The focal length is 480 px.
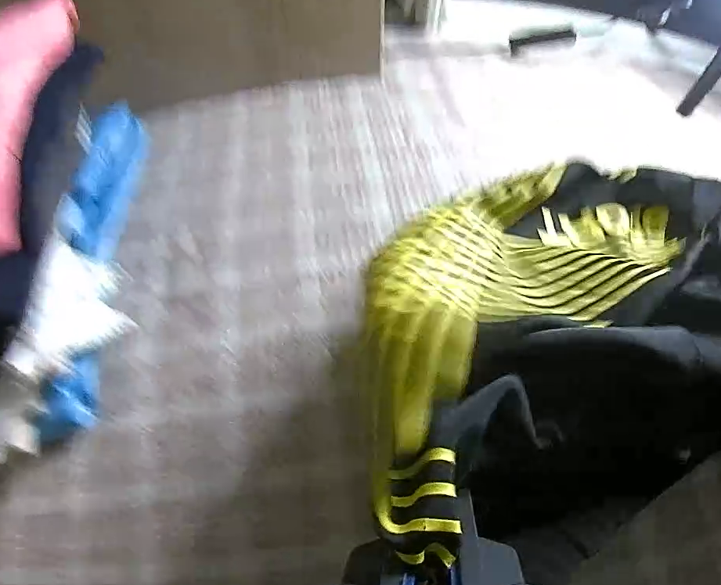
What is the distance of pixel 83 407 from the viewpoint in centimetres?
19.9

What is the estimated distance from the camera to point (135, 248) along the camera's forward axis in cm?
26.3

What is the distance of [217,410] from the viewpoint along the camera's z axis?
204mm

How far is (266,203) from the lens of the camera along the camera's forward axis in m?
0.28

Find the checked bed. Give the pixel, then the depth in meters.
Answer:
(254, 222), 0.268 meters

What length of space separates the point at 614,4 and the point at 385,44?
0.30 m

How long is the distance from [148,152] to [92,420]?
0.654ft

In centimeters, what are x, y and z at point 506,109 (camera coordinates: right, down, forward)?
(10.5, -14.2, 33.4)

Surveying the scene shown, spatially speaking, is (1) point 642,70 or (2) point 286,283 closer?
(2) point 286,283

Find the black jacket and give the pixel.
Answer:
(638, 347)

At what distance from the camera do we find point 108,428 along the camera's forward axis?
0.657 ft

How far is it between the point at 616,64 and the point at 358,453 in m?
0.45

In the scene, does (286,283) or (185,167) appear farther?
(185,167)

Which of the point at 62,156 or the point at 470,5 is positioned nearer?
the point at 62,156

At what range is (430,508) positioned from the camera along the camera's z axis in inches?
3.53

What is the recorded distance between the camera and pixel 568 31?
366 millimetres

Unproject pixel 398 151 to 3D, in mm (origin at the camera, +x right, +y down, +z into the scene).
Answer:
(22, -92, 302)

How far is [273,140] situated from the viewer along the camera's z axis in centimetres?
31.2

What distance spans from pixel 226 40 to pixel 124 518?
322 millimetres
